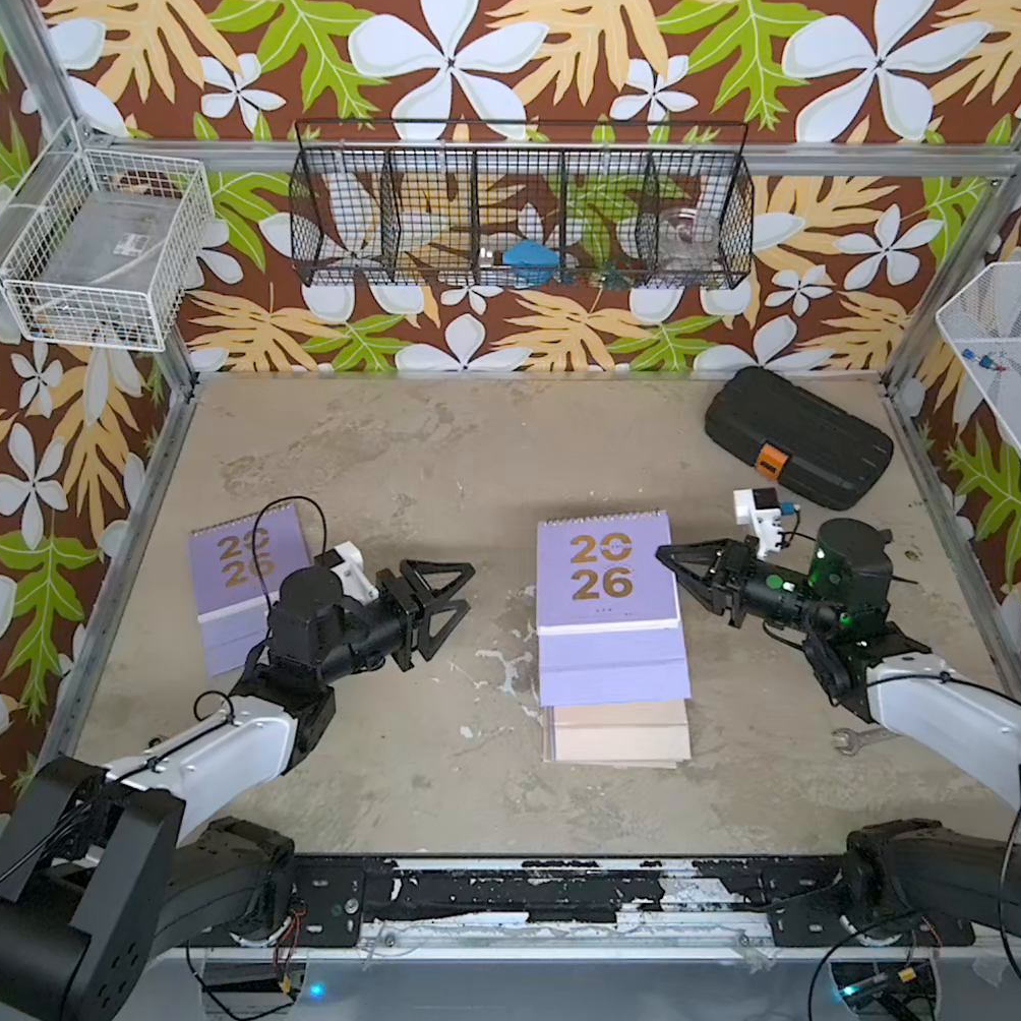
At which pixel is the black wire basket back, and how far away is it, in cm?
(393, 203), 98.8 cm
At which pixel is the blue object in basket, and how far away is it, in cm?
(534, 264), 95.6 cm
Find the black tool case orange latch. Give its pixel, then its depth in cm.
(824, 453), 106.1 cm
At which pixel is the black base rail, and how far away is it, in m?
(803, 901), 0.756 m
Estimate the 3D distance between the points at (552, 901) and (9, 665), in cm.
64.6
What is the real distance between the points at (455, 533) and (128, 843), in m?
0.649
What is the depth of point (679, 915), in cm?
76.3
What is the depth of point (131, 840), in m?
0.433
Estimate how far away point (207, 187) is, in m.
0.952
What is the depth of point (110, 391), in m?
1.055
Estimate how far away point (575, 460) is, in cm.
112.6
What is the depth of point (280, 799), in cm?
82.8
